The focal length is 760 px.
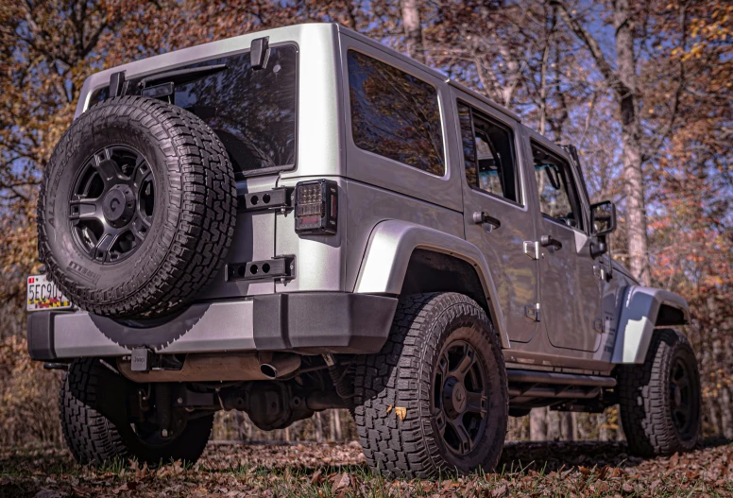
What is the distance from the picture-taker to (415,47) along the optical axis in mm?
12289

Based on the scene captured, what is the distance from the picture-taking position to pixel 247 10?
46.0ft

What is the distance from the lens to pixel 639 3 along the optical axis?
16344 millimetres

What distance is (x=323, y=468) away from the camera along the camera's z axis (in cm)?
493

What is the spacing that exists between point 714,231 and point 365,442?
16.1 m

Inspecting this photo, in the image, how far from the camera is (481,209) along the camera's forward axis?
4688 mm

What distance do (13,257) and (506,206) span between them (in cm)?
1049

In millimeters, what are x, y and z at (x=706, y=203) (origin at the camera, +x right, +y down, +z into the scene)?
(8359, -1116, 18828)

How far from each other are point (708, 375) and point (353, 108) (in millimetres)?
21951

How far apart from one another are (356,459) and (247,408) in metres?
2.39

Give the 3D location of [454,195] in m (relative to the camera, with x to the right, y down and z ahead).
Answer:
(0.51, -0.31, 4.43)

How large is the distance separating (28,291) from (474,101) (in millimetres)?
2977

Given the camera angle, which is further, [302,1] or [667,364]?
[302,1]

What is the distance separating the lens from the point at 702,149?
53.8ft

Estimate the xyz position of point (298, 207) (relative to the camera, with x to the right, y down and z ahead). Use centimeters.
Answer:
(-31, -19, 349)

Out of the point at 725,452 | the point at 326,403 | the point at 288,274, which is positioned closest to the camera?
the point at 288,274

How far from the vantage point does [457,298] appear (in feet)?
13.2

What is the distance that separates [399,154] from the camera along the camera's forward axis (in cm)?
407

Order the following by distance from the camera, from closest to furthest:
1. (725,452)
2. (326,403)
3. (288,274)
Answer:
(288,274) < (326,403) < (725,452)

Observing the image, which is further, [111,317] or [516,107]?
[516,107]

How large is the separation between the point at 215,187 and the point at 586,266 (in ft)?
12.0

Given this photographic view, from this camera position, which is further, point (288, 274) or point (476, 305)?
point (476, 305)

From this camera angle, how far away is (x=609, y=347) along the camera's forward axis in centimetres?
634
